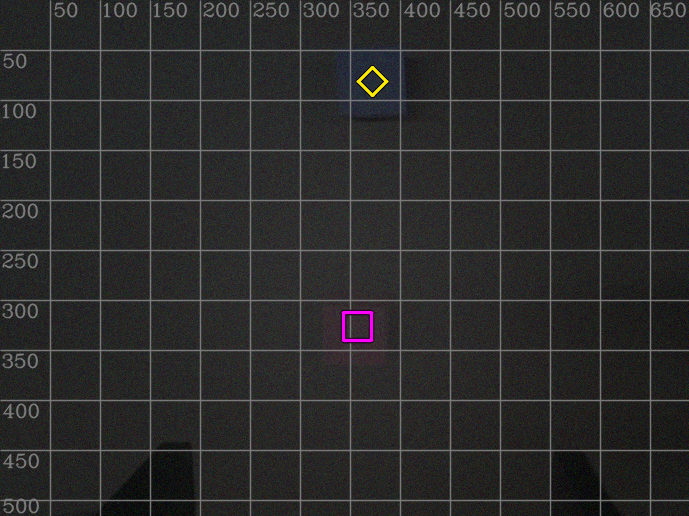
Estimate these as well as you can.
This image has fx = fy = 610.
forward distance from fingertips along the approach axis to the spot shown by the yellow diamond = 397 mm
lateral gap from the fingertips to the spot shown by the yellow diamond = left by 25 mm
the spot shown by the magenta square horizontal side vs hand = left
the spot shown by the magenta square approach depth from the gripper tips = 418 mm
